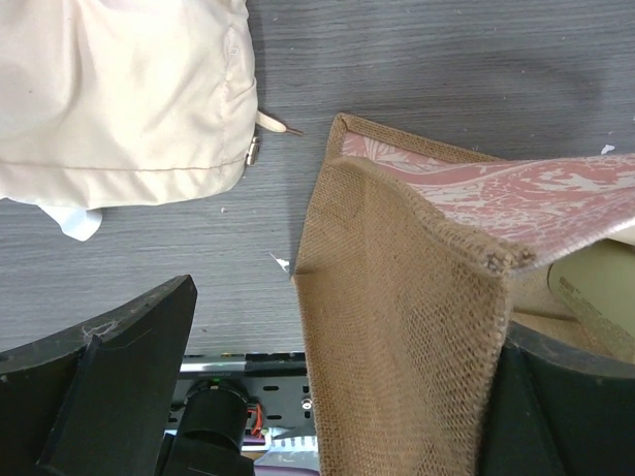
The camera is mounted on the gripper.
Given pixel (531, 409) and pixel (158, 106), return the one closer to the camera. pixel (531, 409)
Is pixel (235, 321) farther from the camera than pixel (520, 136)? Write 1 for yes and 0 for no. 1
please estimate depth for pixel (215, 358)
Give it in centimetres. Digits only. 40.3
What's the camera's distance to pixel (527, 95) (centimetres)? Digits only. 30.3
